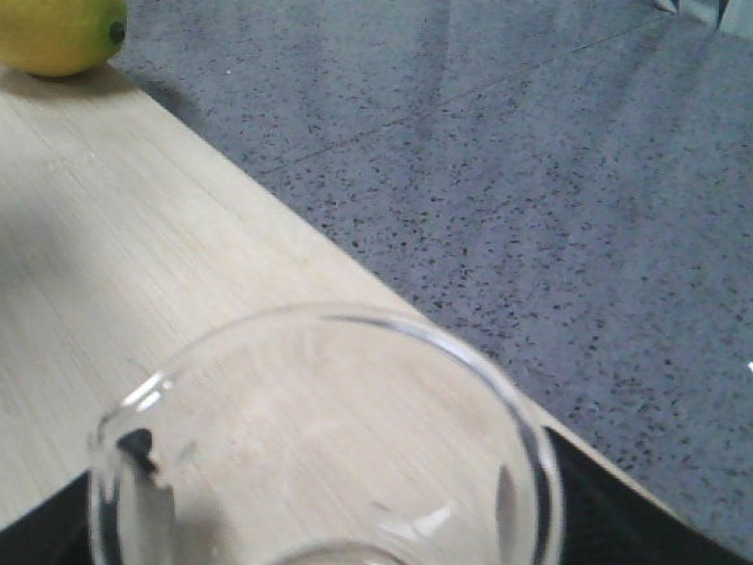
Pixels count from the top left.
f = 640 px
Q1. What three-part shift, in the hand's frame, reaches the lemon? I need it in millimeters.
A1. 114 mm to the left, 78 mm up, 170 mm forward

